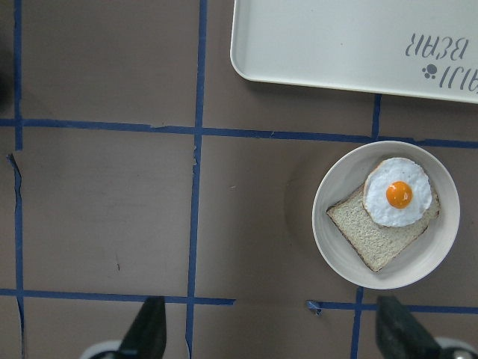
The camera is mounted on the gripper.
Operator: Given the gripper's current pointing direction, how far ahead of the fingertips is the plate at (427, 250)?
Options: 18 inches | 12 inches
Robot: 12 inches
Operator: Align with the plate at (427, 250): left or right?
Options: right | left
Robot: right
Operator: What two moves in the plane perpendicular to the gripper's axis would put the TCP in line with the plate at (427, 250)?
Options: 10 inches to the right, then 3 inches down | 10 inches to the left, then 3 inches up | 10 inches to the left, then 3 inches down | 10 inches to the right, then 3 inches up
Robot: 10 inches to the right, then 3 inches down
